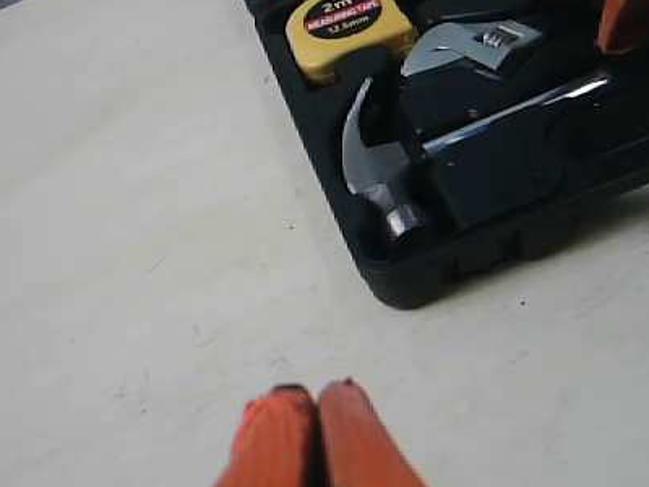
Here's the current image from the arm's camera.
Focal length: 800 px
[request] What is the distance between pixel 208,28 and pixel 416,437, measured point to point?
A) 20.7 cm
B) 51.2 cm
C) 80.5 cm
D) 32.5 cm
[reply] D)
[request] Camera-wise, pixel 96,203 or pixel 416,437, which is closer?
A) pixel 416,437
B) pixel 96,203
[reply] A)
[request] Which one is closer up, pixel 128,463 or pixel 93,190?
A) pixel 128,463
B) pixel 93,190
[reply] A)
